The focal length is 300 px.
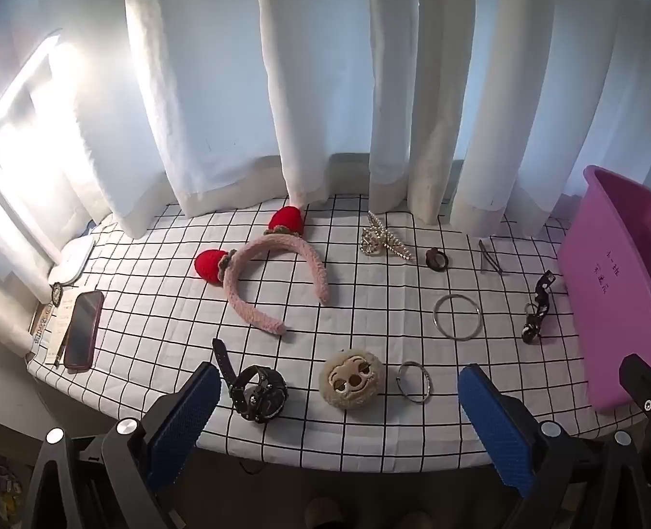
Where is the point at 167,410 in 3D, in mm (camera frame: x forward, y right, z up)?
(76, -51, -45)

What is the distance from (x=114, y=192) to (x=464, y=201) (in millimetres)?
615

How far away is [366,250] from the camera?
45.5 centimetres

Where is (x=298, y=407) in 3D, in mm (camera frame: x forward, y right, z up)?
(325, -33, -171)

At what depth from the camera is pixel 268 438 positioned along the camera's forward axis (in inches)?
11.92

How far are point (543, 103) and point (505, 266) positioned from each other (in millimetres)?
280

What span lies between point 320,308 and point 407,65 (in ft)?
1.138

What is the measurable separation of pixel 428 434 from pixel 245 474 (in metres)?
0.923

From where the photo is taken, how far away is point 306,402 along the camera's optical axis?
0.329m

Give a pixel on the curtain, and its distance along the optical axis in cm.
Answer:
[340, 80], 37.9 cm

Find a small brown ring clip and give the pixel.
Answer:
(437,259)

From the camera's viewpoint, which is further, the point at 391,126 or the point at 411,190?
the point at 411,190

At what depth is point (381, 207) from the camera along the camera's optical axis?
0.499 m

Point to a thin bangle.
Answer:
(415, 382)

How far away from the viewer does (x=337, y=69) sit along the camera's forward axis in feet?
1.196

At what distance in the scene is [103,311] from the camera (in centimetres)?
43.7

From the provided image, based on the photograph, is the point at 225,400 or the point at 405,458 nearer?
the point at 405,458

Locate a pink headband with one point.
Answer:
(234, 290)

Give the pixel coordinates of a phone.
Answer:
[84, 329]

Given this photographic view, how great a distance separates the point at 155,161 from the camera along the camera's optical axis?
508 mm

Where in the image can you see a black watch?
(255,389)

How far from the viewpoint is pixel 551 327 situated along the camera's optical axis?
34.7 centimetres

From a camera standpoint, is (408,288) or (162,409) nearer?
(162,409)
